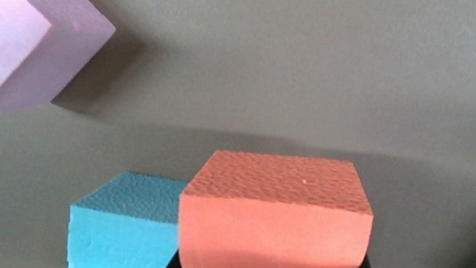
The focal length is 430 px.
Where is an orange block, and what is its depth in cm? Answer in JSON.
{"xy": [275, 229], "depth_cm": 13.1}
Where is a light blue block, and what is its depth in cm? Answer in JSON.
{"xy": [122, 241], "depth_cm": 20.4}
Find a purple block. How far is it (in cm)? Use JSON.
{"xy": [22, 29], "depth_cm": 18.7}
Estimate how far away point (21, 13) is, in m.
0.186
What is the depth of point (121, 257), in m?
0.206
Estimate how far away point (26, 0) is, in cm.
18.5
